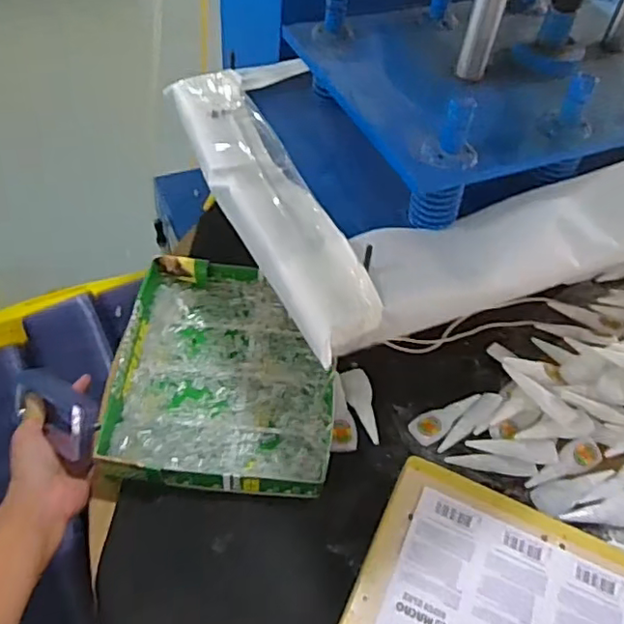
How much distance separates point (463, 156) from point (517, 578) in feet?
1.164

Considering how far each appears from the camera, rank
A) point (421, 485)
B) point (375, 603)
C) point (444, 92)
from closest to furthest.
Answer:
point (375, 603) < point (421, 485) < point (444, 92)

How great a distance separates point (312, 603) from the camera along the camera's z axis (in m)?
0.527

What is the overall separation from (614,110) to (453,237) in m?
0.217

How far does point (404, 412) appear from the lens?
2.068 feet

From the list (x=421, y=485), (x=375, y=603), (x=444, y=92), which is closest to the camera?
(x=375, y=603)

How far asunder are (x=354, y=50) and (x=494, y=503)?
0.464 m

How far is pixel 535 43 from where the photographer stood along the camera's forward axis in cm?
65.5

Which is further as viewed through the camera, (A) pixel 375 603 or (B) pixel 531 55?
(B) pixel 531 55

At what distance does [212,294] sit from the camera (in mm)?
707

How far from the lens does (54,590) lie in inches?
27.46

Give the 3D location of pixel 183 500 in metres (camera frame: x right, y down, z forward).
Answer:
(-0.115, 0.168, 0.547)

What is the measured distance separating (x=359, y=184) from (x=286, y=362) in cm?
20.2

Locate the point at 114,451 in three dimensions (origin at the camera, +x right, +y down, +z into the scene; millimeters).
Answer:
(-182, 129, 568)

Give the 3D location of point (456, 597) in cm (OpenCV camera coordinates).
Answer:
(11.5, 22.8, 49.0)

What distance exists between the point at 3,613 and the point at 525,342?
0.558 m

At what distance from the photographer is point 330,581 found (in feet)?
1.764

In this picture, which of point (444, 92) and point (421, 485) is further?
point (444, 92)

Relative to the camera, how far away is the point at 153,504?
54.3cm

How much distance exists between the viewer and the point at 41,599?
683mm

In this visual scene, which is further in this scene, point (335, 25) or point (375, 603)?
point (335, 25)

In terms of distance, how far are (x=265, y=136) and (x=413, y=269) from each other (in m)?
0.214

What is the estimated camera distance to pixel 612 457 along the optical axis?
60.0 centimetres
